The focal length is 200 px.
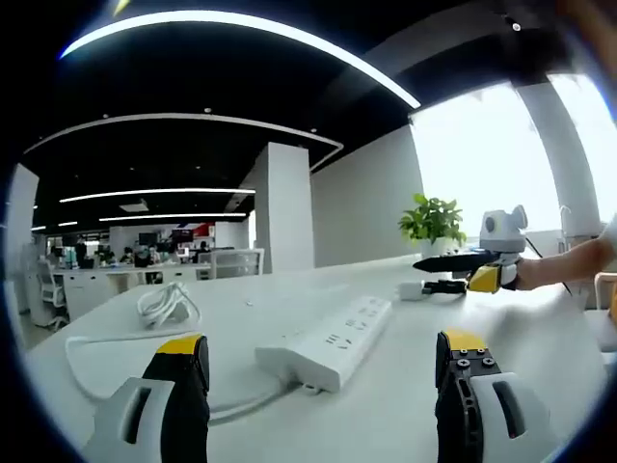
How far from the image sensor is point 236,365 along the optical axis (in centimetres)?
17.3

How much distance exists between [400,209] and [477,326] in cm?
260.0

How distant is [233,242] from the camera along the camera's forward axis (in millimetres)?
4911

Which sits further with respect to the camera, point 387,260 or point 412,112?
point 412,112

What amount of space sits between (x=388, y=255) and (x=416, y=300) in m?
2.52

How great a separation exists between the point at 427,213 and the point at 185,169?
4.13m

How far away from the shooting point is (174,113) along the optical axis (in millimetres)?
1670

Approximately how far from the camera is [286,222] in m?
2.89

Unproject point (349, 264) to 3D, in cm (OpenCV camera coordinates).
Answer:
(18.8, 12.5, 122.0)

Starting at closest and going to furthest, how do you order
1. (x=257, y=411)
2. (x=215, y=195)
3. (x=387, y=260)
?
1. (x=257, y=411)
2. (x=387, y=260)
3. (x=215, y=195)

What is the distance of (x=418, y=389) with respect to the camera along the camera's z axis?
115 mm

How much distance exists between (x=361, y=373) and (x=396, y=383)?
0.04 meters

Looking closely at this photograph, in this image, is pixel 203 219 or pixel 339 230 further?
pixel 203 219

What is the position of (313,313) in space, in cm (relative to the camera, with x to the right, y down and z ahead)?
(-0.8, 12.4, 35.3)

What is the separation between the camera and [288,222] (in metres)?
2.91

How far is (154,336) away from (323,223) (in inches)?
149.55

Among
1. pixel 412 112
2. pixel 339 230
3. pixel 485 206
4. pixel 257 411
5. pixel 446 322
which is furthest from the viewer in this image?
pixel 339 230

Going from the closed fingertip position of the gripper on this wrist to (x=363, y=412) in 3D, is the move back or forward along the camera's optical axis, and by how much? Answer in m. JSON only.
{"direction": "back", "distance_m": 0.022}

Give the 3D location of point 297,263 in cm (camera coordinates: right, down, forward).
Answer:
(-30.3, 28.7, 294.4)

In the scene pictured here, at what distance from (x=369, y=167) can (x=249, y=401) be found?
10.629ft

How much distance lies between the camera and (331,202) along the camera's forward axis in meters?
3.75

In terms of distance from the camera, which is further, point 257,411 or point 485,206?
point 485,206

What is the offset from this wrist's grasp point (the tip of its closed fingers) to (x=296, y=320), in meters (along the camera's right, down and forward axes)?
(-0.033, 0.074, 0.189)

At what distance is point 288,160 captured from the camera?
9.701 ft

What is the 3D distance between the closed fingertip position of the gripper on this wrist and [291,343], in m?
0.06

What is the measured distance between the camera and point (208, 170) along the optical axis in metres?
3.50

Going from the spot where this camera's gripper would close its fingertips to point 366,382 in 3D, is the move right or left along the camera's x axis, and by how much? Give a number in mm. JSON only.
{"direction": "right", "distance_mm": 43}
